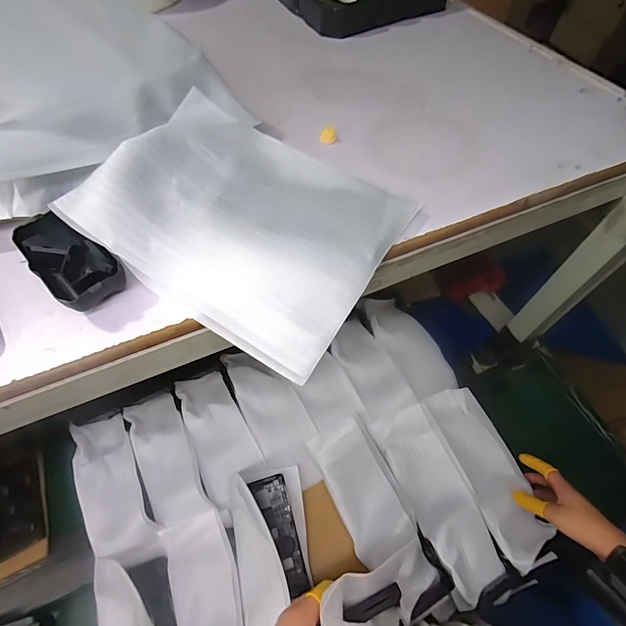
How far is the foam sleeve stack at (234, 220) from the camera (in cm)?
30.3
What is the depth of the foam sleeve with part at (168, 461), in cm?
53.9
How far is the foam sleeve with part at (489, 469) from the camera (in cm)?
51.6
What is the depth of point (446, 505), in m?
0.48
